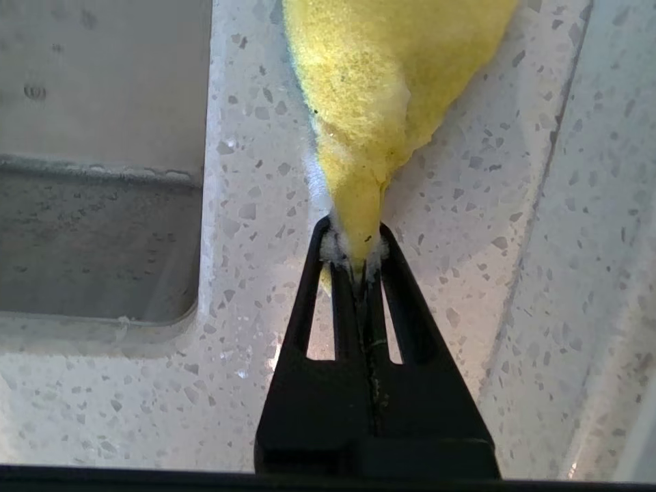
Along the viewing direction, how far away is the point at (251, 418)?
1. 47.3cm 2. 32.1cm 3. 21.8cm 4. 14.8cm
4.
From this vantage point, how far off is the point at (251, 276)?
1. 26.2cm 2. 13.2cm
2.
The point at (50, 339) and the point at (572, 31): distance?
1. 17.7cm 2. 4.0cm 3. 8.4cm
1.
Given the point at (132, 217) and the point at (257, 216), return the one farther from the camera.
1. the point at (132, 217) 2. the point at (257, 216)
1.
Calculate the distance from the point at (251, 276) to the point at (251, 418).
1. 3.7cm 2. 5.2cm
2.
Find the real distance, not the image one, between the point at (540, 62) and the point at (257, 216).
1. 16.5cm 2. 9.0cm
2.
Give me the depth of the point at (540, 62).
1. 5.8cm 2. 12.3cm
2.
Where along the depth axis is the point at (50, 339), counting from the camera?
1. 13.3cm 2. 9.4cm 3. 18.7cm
1.
